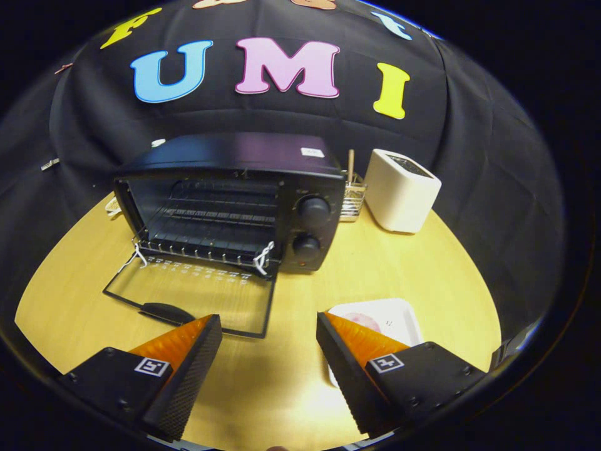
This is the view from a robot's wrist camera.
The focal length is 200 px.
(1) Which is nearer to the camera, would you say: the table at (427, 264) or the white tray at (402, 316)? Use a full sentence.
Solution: Of the table at (427, 264) and the white tray at (402, 316), the shallower in depth is the white tray.
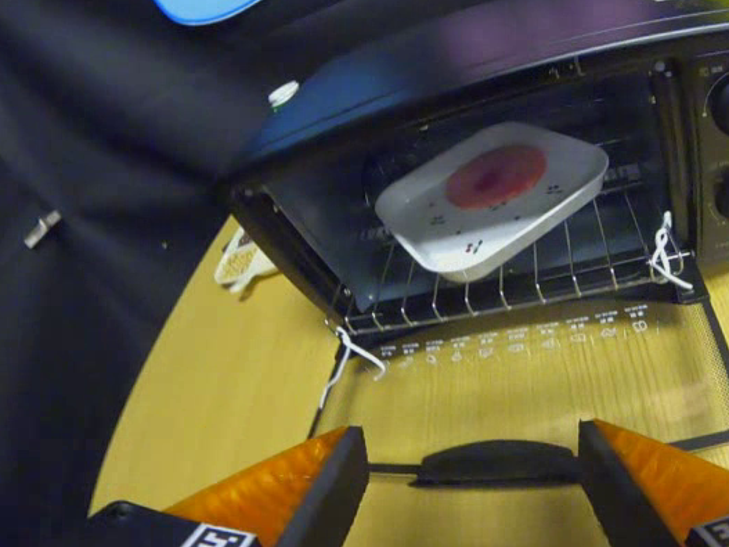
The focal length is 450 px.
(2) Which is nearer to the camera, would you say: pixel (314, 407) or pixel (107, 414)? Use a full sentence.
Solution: Of pixel (314, 407) and pixel (107, 414), the shallower in depth is pixel (314, 407).
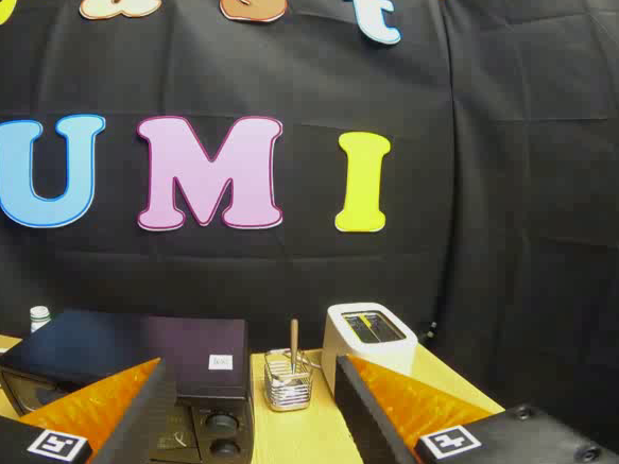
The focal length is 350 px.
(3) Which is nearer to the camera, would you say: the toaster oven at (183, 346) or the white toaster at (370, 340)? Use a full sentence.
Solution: Of the toaster oven at (183, 346) and the white toaster at (370, 340), the shallower in depth is the toaster oven.
